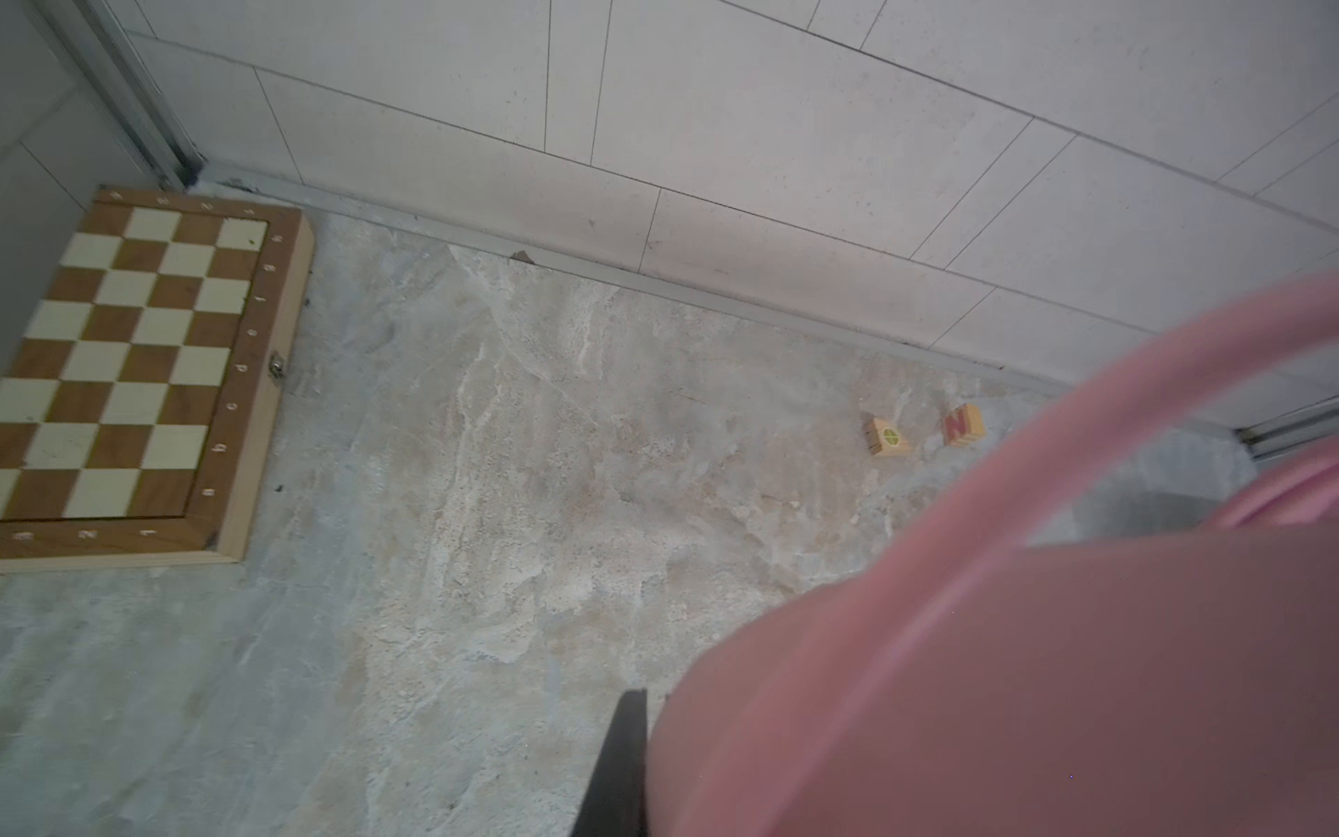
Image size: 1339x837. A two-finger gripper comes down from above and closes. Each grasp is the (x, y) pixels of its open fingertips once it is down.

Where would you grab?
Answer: [[942, 400], [962, 463]]

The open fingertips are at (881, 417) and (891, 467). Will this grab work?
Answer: Yes

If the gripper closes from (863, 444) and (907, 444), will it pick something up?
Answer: Yes

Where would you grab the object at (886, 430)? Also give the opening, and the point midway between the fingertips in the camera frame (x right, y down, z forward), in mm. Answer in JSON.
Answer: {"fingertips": [[851, 447], [911, 435]], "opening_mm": 70, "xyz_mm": [213, -3, 424]}

